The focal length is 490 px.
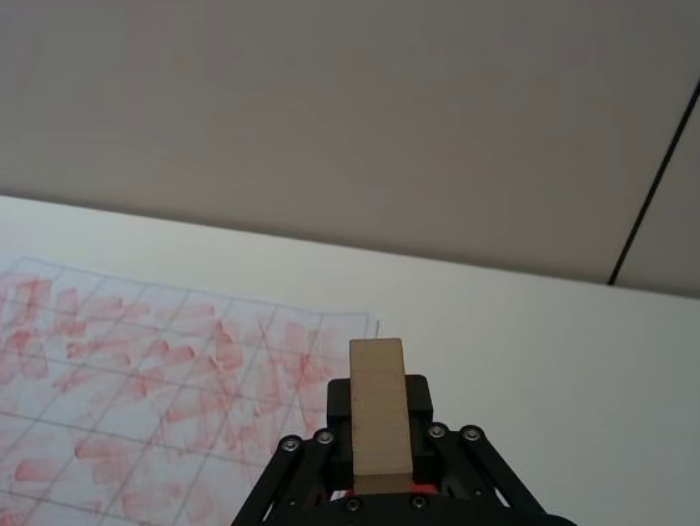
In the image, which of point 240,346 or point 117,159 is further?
point 117,159

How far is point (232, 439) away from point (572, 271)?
0.980ft

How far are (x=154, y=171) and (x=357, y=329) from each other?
219mm

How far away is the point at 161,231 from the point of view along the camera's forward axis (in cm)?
39.3

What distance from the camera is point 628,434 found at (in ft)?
0.946

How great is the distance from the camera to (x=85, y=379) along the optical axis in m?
0.291

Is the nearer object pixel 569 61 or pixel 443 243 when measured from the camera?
pixel 569 61

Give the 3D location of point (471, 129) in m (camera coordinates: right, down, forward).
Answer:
(0.086, -0.095, 0.347)

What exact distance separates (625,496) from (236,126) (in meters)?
0.351

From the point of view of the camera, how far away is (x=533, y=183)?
365 mm

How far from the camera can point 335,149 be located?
0.373 meters

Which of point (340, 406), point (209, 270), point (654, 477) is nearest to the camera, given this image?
point (340, 406)

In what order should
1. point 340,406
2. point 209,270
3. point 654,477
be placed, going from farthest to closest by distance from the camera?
point 209,270 → point 654,477 → point 340,406

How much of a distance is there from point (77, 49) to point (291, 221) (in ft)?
0.646

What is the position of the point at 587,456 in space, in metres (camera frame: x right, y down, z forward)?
(0.138, 0.112, 0.277)

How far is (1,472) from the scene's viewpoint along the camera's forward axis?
253mm

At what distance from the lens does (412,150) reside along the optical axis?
36.3 centimetres

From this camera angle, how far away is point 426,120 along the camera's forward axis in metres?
0.349

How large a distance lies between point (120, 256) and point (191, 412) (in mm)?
148

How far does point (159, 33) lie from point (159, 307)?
0.188 meters

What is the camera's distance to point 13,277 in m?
0.344

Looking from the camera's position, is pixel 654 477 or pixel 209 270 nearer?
pixel 654 477

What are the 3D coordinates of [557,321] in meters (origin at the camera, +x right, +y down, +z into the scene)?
(0.150, 0.043, 0.349)
